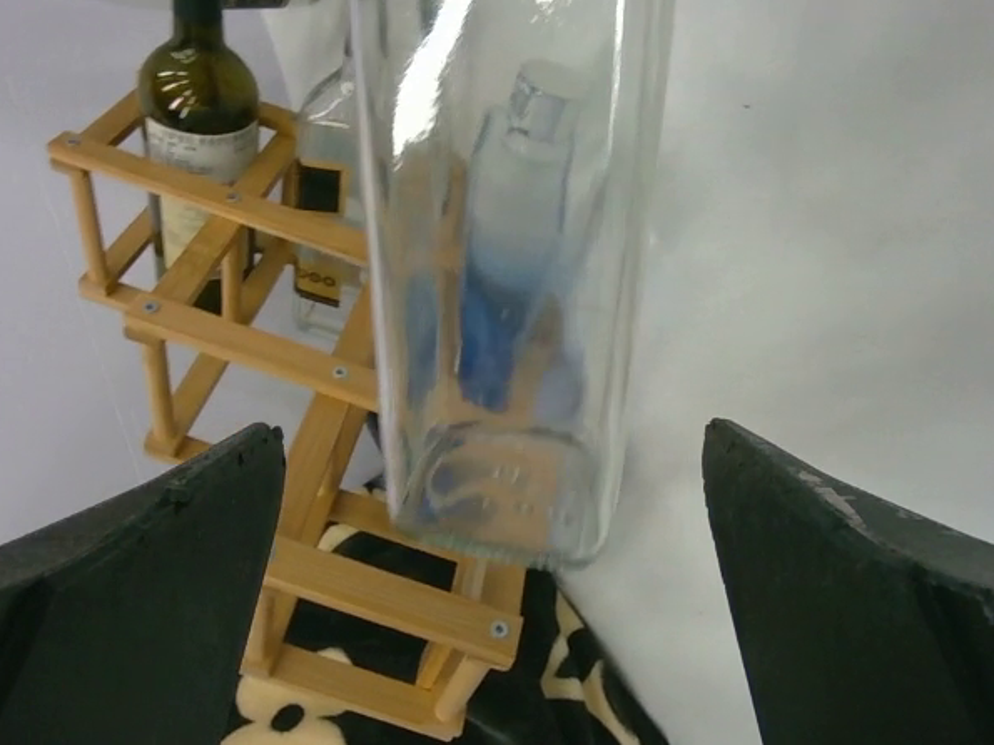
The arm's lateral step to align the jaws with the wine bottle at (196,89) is 183 mm to the left.
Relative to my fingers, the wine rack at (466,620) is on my left.
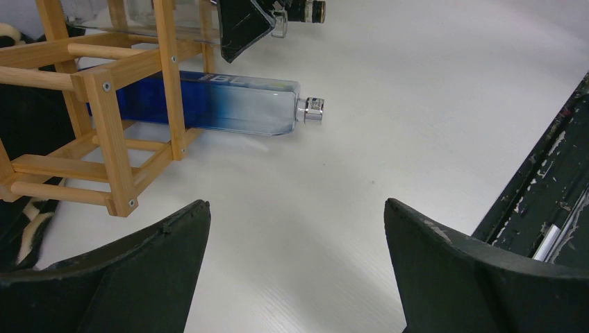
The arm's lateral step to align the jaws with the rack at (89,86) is 149 mm to the left.
